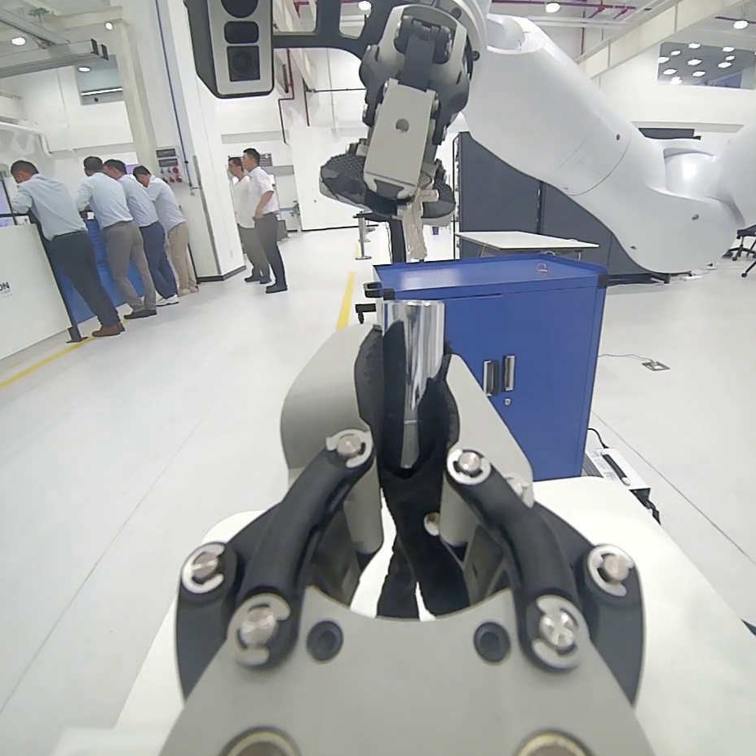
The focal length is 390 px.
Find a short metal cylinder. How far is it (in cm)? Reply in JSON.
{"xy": [413, 322], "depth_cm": 11.0}
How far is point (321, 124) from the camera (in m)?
6.049
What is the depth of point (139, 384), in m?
2.584
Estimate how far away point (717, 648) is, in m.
0.345
